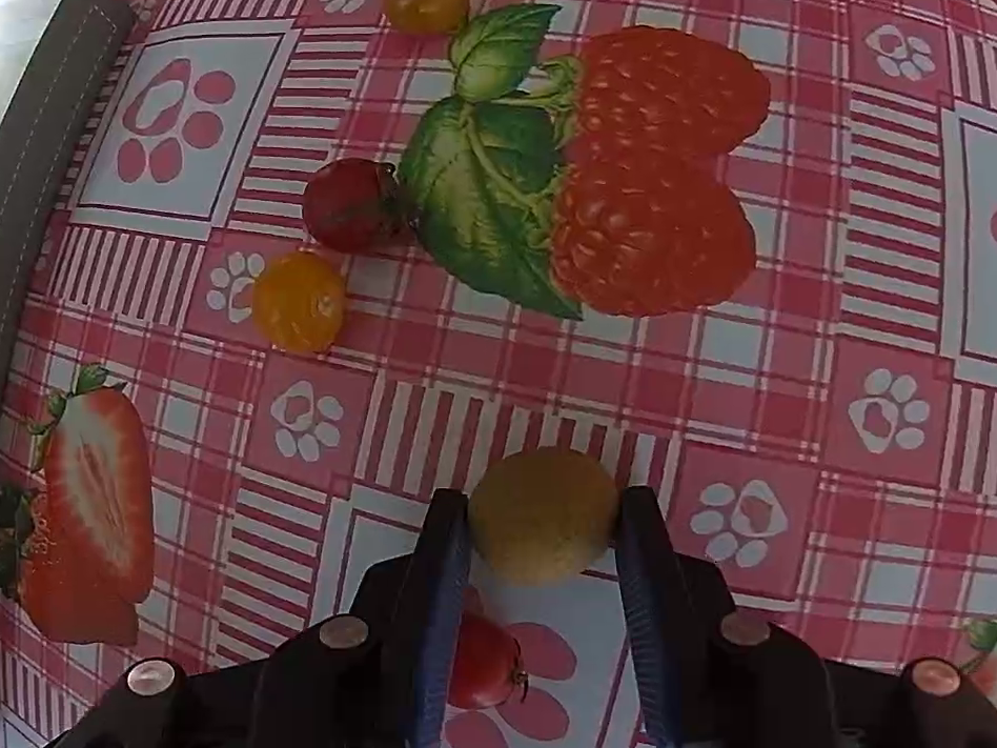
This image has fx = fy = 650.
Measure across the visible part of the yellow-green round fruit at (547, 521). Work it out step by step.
Real size ≈ 2.5 cm
Opposite edges: (534, 449), (558, 580)
Size in pixels = √((558 − 534)² + (580 − 449)²) = 133 px
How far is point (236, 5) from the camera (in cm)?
17.2
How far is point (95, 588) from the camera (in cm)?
14.2
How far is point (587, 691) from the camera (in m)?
0.12
